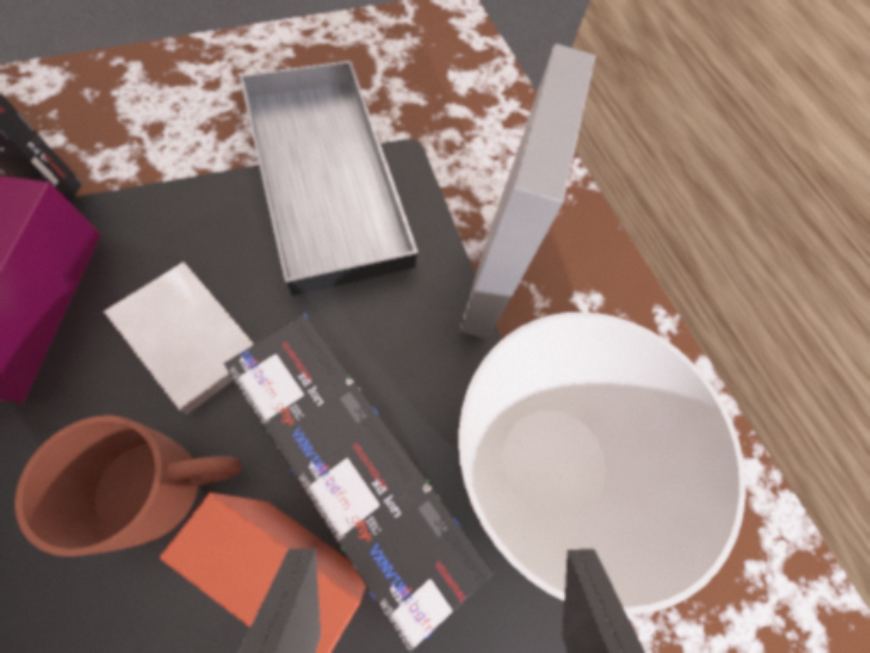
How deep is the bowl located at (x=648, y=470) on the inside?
8 centimetres
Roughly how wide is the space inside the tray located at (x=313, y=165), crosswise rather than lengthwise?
10 centimetres
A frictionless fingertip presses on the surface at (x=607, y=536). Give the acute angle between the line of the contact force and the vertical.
55 deg
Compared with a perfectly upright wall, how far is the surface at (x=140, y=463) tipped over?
90 deg
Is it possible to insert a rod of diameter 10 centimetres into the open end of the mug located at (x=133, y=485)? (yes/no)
no
